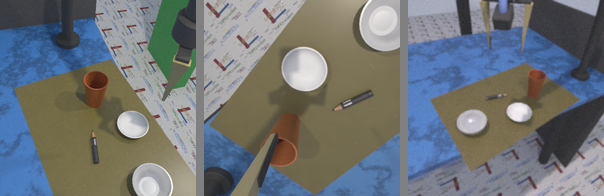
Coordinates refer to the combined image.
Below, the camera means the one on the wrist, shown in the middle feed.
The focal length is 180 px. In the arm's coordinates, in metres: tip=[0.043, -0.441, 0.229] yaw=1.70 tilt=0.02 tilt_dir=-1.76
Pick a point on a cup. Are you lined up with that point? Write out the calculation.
Cup: at (289, 134)
Spot straight below the gripper: (332, 49)
Error right in the image: about -0.083 m
Error up in the image: about -0.147 m
Image right, in the arm's axes = (cos(yaw), sin(yaw)) = (cos(1.70), sin(1.70)) = (-0.129, 0.992)
Image up, in the arm's axes = (-sin(yaw), cos(yaw)) = (-0.992, -0.129)
Move = error right * image right + error up * image up = -0.083 * (-0.129, 0.992) + (-0.147) * (-0.992, -0.129) = (0.157, -0.063) m
New position = tip + move = (0.043, -0.441) + (0.157, -0.063) = (0.200, -0.504) m
Length of the move = sqrt(0.157^2 + (-0.063)^2) = 0.169 m
Lined up (within 0.02 m)? 0.169 >= 0.02, so no
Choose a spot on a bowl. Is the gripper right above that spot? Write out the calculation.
Bowl: at (304, 69)
Spot straight below the gripper: (332, 49)
Error right in the image: about -0.059 m
Error up in the image: about -0.040 m
Image right, in the arm's axes = (cos(yaw), sin(yaw)) = (cos(1.70), sin(1.70)) = (-0.129, 0.992)
Image up, in the arm's axes = (-sin(yaw), cos(yaw)) = (-0.992, -0.129)
Move = error right * image right + error up * image up = -0.059 * (-0.129, 0.992) + (-0.040) * (-0.992, -0.129) = (0.047, -0.053) m
New position = tip + move = (0.043, -0.441) + (0.047, -0.053) = (0.090, -0.494) m
Length of the move = sqrt(0.047^2 + (-0.053)^2) = 0.071 m
Lined up (within 0.02 m)? 0.071 >= 0.02, so no
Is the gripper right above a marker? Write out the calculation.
Marker: at (354, 100)
Spot straight below the gripper: (332, 49)
Error right in the image: about 0.050 m
Error up in the image: about -0.108 m
Image right, in the arm's axes = (cos(yaw), sin(yaw)) = (cos(1.70), sin(1.70)) = (-0.129, 0.992)
Image up, in the arm's axes = (-sin(yaw), cos(yaw)) = (-0.992, -0.129)
Move = error right * image right + error up * image up = 0.050 * (-0.129, 0.992) + (-0.108) * (-0.992, -0.129) = (0.101, 0.064) m
New position = tip + move = (0.043, -0.441) + (0.101, 0.064) = (0.144, -0.377) m
Length of the move = sqrt(0.101^2 + 0.064^2) = 0.120 m
Lined up (within 0.02 m)? 0.120 >= 0.02, so no
